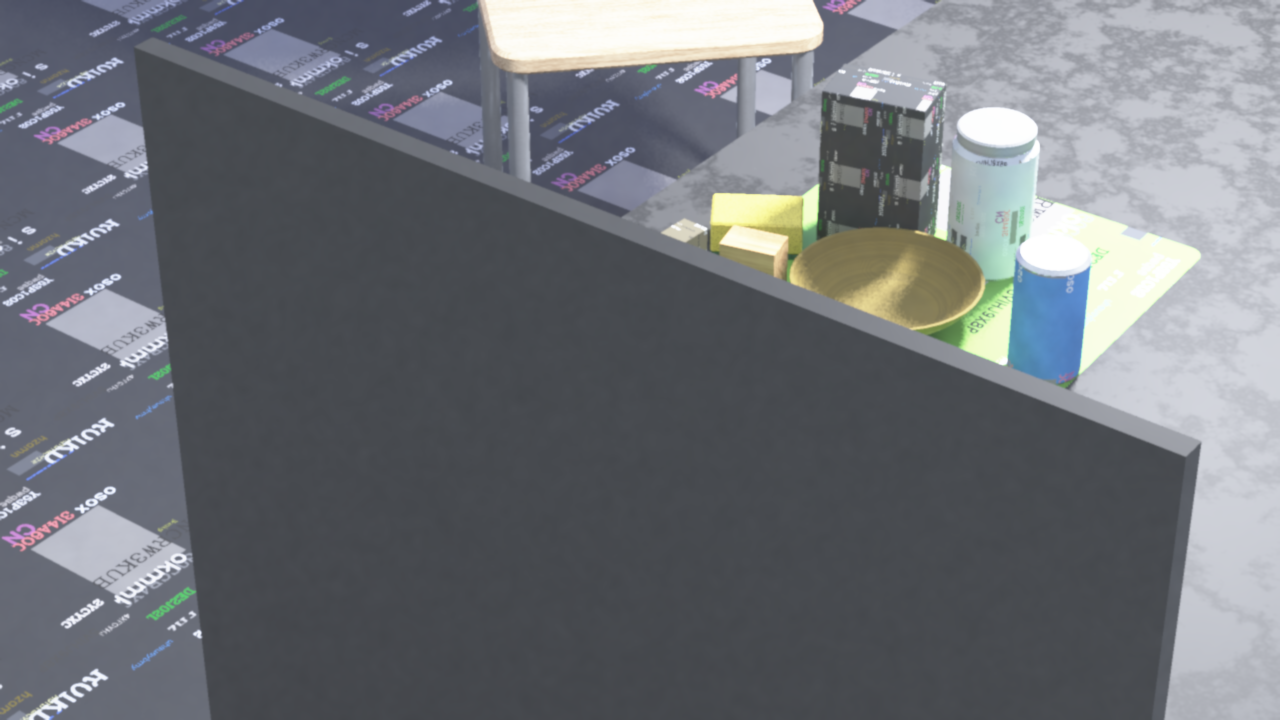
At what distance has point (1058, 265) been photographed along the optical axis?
95.78 inches

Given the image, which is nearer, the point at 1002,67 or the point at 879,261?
the point at 879,261

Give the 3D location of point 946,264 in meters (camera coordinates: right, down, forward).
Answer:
(0.287, -0.090, 2.625)

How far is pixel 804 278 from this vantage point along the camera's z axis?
102.41 inches

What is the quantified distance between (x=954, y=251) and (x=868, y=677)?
2.531 ft

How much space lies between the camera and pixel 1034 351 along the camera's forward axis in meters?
2.473

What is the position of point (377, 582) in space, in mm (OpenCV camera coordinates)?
(-210, 178, 2239)

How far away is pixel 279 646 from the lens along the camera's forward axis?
7.770ft

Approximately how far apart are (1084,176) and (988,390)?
1102 millimetres

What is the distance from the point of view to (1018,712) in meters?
1.859

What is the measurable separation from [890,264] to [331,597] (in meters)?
0.668

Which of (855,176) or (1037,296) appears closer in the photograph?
(1037,296)

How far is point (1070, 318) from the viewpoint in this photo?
2.454 metres

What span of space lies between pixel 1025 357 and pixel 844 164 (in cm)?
28.6

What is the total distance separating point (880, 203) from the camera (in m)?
2.650

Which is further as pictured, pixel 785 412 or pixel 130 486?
pixel 130 486

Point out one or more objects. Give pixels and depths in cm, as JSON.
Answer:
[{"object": "sponge", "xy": [758, 217], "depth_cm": 266.4}, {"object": "box", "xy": [879, 152], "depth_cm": 262.1}]

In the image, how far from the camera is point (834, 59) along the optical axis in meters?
4.590
